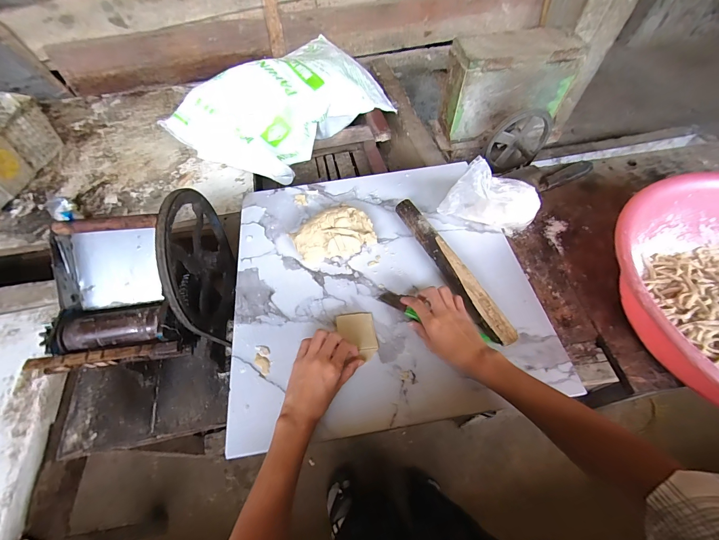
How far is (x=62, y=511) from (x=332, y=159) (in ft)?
4.191

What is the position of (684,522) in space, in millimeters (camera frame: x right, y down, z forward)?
(245, 191, 237)

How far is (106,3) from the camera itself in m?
1.097

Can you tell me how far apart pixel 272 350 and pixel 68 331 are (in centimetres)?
32.5

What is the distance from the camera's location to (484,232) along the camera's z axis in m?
0.587

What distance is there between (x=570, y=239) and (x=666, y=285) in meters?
0.153

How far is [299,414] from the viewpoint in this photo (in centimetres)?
38.8

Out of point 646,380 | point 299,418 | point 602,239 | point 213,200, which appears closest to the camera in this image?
point 299,418

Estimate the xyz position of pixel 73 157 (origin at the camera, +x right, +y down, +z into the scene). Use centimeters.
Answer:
(-97.9, -38.5, 107.5)

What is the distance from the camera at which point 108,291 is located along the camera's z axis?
1.808 feet

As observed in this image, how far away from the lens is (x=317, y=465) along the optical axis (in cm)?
112.4

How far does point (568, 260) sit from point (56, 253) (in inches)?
34.25

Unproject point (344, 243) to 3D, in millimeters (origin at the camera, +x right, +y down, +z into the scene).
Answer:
(-25, -45, 537)

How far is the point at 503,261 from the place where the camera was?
21.51 inches

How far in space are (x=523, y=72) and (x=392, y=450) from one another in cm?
126.6

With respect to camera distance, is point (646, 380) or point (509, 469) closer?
point (646, 380)

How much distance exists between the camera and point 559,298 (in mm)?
520

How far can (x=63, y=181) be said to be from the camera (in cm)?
101.1

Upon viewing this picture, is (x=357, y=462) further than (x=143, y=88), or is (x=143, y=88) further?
(x=143, y=88)

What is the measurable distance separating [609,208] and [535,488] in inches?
37.15

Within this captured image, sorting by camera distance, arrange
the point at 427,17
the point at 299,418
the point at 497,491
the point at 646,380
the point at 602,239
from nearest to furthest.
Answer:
the point at 299,418 → the point at 646,380 → the point at 602,239 → the point at 497,491 → the point at 427,17

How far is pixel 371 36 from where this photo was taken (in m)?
1.428
